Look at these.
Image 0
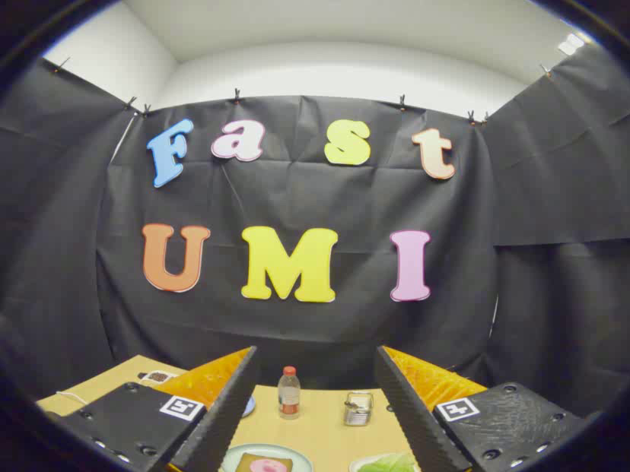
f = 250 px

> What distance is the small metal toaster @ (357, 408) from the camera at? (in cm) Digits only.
51.3
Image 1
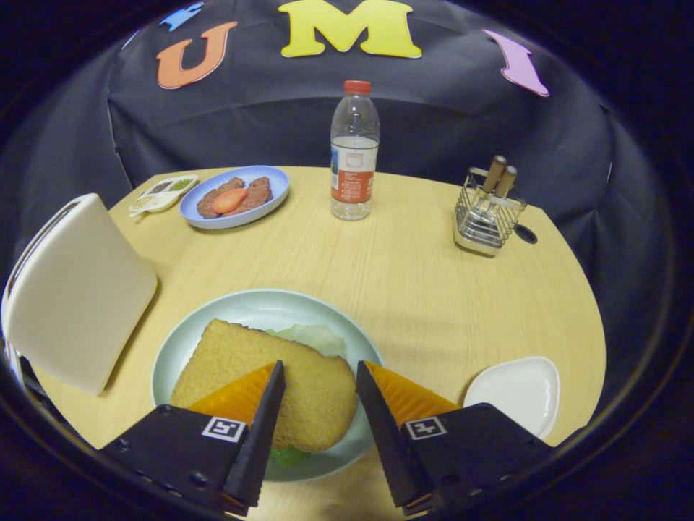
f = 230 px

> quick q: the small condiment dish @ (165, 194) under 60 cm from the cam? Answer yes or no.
yes
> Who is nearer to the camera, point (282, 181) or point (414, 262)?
point (414, 262)
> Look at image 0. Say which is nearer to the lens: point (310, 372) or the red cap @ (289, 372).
red cap @ (289, 372)
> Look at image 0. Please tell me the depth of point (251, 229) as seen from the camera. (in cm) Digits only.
90.8
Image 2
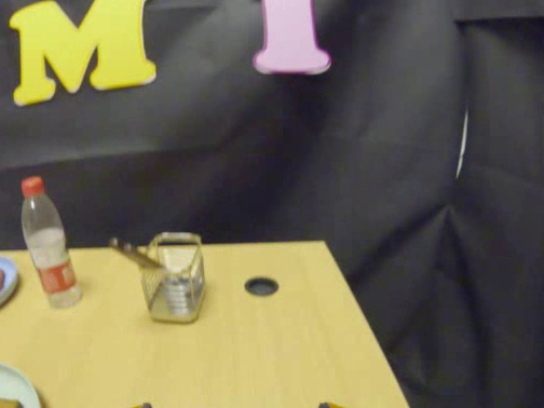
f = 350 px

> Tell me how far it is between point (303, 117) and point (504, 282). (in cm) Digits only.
58.5
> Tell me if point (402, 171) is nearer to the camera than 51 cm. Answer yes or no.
no
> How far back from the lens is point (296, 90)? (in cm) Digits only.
71.0
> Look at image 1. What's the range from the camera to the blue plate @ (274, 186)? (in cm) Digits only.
41.5
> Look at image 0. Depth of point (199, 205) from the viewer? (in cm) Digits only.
91.7
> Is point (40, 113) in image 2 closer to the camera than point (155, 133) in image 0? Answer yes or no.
yes
